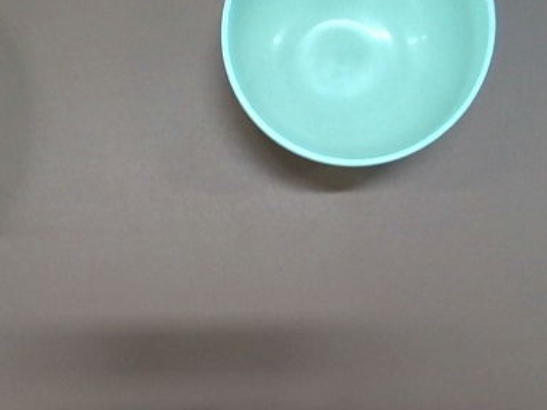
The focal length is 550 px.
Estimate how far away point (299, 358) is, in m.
0.332
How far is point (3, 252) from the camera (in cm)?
33.4
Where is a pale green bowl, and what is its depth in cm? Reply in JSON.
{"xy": [358, 38], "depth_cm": 30.9}
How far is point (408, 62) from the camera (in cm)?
30.2
